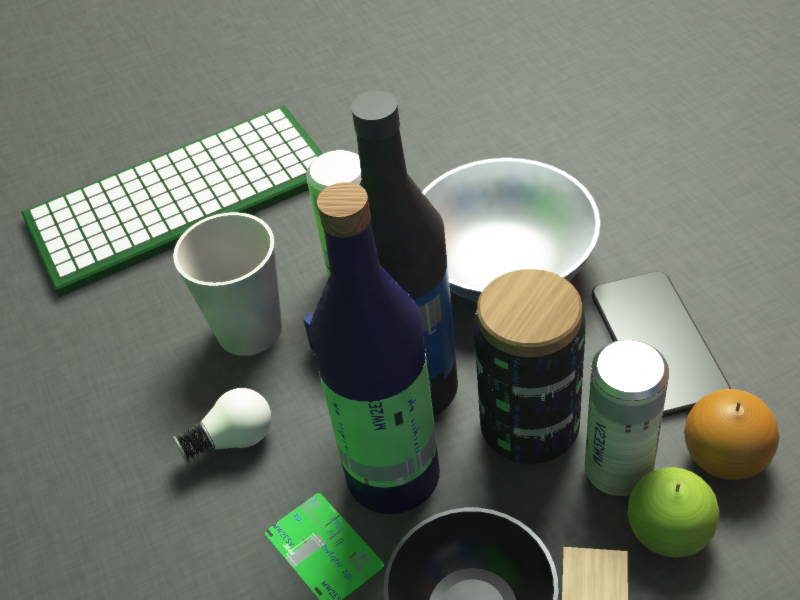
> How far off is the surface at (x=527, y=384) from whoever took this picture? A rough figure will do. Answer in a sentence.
The distance from the camera to the surface at (x=527, y=384) is 75 cm.
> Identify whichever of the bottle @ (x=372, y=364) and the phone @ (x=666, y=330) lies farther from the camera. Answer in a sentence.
Seen from the camera, of the bottle @ (x=372, y=364) and the phone @ (x=666, y=330) the further one is the phone.
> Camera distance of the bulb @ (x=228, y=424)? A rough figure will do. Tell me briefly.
The bulb @ (x=228, y=424) sits 84 cm from the camera.
